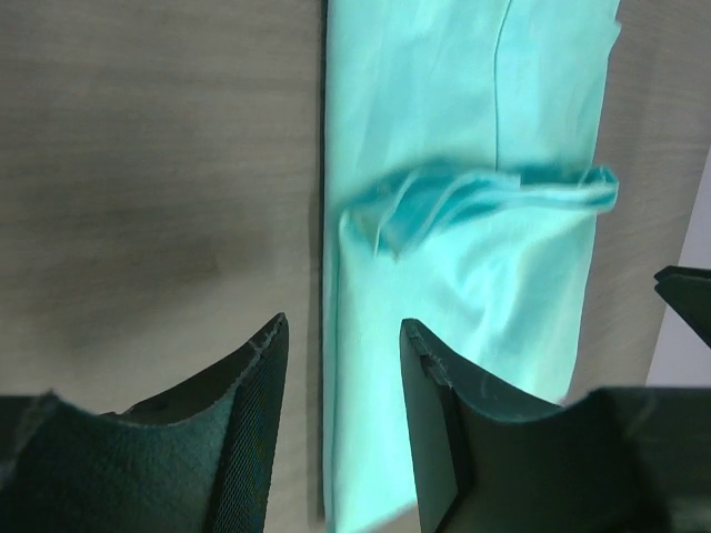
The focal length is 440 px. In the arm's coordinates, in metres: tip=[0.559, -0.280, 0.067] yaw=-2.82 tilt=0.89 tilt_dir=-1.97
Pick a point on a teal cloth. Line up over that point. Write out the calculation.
Teal cloth: pixel (468, 194)
Going straight down, the gripper lands at: (284, 293)
Offset right in the image: about 0.082 m
Offset up in the image: about 0.037 m
Image right, in the arm's axes = (cos(yaw), sin(yaw)) = (cos(-2.82), sin(-2.82)) = (-0.949, -0.316)
Image up, in the arm's axes = (-sin(yaw), cos(yaw)) = (0.316, -0.949)
Move = offset right * image right + offset up * image up = 0.082 * (-0.949, -0.316) + 0.037 * (0.316, -0.949) = (-0.066, -0.061) m
Target = tip + move = (0.559, -0.280) + (-0.066, -0.061) = (0.493, -0.341) m
Distance to move = sqrt((-0.066)^2 + (-0.061)^2) = 0.090 m
Lined up already (within 0.02 m)? 0.090 >= 0.02, so no
